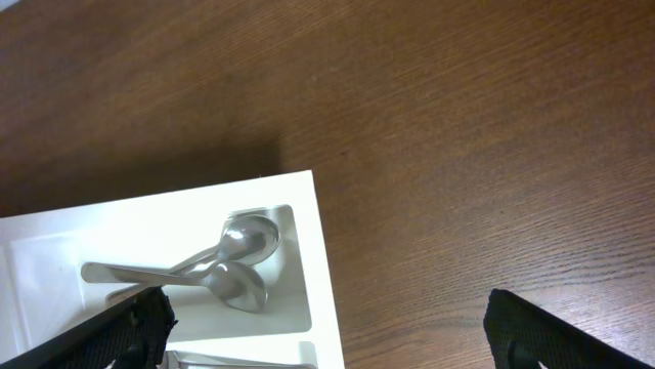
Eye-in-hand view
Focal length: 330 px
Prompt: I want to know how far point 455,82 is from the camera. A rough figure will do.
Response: approximately 26 centimeters

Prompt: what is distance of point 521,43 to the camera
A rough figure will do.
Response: approximately 26 centimeters

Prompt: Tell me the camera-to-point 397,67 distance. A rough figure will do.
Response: approximately 27 centimeters

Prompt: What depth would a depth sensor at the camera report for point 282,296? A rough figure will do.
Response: approximately 28 centimeters

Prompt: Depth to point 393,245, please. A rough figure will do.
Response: approximately 28 centimeters

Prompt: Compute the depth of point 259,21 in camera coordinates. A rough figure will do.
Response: approximately 28 centimeters

